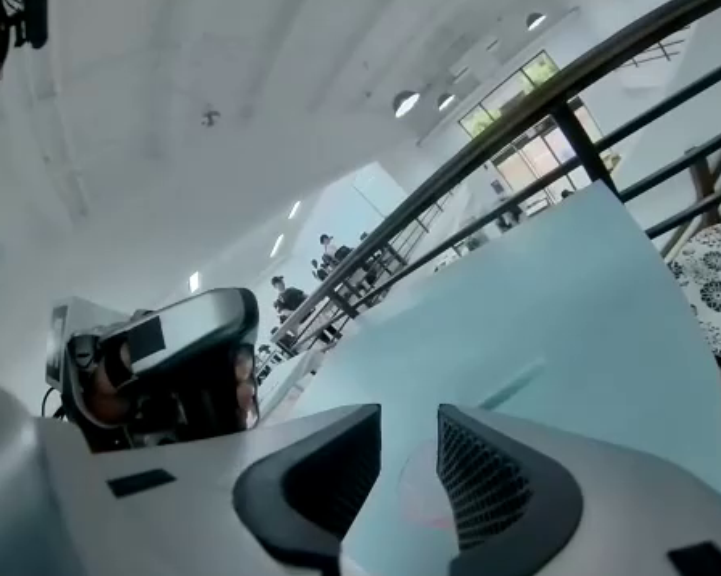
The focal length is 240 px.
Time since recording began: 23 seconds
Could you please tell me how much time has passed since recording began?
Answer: 23 seconds
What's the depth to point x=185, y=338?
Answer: ~12.7 cm.
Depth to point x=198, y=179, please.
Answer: ~275.7 cm.
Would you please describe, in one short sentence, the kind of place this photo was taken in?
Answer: It is a large, bright indoor hall with a high ceiling and several people in the background.
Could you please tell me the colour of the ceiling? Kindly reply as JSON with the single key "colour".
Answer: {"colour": "white"}
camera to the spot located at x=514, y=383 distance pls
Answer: ~28.2 cm.
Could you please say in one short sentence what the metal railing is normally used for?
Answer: A railing is normally used to keep people from falling or to mark off an area.
